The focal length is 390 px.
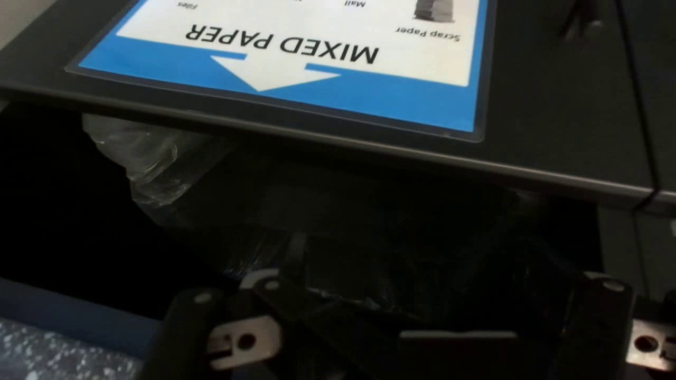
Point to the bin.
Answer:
[370, 221]

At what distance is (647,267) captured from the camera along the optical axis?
7.81 inches

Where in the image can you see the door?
[549, 105]

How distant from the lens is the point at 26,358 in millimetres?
161

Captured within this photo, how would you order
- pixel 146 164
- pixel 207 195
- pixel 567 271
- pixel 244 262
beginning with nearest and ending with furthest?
1. pixel 567 271
2. pixel 146 164
3. pixel 207 195
4. pixel 244 262

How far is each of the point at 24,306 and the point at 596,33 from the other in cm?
39.0

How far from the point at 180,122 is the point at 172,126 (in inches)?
0.44

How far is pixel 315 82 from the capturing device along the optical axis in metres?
0.265

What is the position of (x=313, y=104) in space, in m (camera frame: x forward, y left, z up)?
(0.255, 0.017, 0.058)

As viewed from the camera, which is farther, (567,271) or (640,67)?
(640,67)

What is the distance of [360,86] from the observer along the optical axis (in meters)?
0.261

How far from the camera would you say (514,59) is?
27.1 cm

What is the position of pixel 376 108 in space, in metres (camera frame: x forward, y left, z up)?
(0.250, -0.025, 0.054)

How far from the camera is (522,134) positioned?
0.769ft

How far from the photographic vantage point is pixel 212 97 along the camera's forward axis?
0.858 feet

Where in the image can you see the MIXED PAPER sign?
(296,63)

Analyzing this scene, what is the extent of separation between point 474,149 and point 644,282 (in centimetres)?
10.8

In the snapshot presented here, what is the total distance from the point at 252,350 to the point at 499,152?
0.612 feet

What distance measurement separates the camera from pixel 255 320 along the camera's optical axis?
0.100 metres

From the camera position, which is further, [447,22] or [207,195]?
[207,195]
